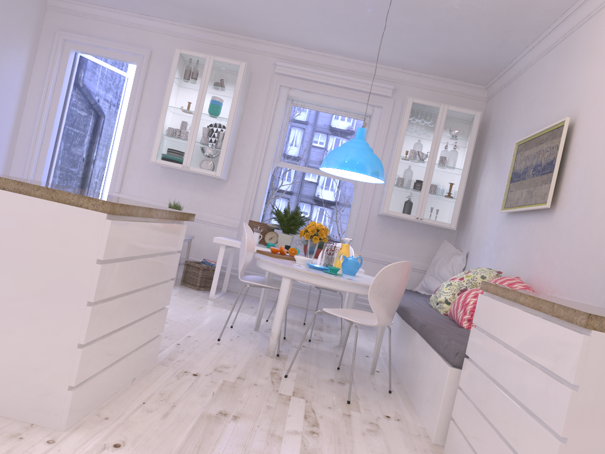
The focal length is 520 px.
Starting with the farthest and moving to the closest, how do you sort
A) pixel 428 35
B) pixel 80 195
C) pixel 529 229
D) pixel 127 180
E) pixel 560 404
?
pixel 127 180 > pixel 428 35 > pixel 529 229 > pixel 80 195 > pixel 560 404

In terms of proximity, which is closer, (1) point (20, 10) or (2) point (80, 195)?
(2) point (80, 195)

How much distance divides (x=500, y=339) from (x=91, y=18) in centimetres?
606

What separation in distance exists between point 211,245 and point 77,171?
7.23 feet

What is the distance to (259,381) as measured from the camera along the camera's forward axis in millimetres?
2962

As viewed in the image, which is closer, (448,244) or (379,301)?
(379,301)

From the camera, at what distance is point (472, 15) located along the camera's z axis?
4.36 metres

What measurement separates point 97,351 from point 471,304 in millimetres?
2347

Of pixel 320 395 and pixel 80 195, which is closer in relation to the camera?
pixel 80 195

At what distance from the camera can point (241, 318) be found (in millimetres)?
4633

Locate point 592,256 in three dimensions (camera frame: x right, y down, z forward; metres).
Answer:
(1.63, 0.16, 2.94)

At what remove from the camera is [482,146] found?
5817mm

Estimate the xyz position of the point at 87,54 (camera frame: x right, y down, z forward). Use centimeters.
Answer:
(-264, -211, 642)

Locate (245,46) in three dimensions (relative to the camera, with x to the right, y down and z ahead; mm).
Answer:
(-671, -2116, 6163)

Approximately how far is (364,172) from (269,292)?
2500mm

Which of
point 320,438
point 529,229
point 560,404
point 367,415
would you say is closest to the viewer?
point 560,404

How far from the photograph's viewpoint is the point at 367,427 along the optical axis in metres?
2.61

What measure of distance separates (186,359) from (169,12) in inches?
170

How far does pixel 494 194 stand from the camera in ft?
16.3

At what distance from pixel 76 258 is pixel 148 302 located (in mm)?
685

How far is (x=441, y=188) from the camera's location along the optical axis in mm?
5668

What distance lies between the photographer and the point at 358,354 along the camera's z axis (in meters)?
4.24

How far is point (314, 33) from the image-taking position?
5.56 m
